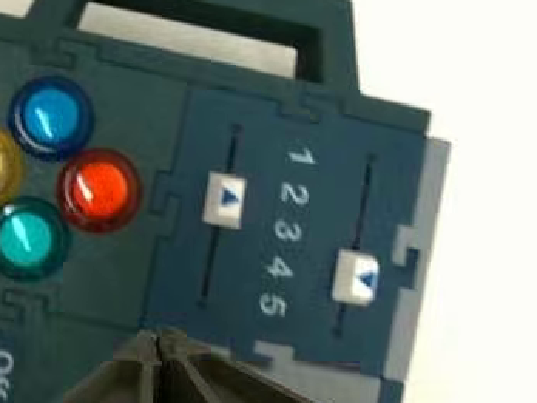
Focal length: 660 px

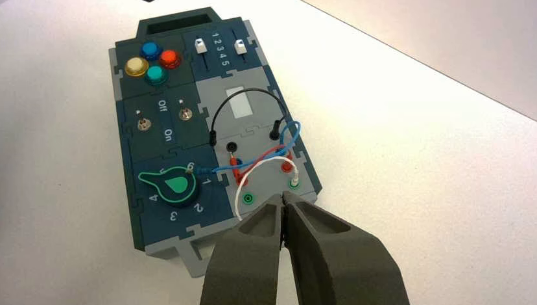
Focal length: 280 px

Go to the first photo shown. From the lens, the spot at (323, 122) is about 0.271 metres away.
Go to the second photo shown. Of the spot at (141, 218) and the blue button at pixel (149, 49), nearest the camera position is the spot at (141, 218).
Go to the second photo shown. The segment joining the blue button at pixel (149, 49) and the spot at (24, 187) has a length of 0.273 metres.
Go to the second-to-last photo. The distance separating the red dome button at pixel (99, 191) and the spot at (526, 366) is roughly 0.267 metres.
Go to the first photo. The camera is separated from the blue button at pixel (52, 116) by 0.234 metres.
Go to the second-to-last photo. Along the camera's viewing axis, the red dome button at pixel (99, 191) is 0.238 metres out.
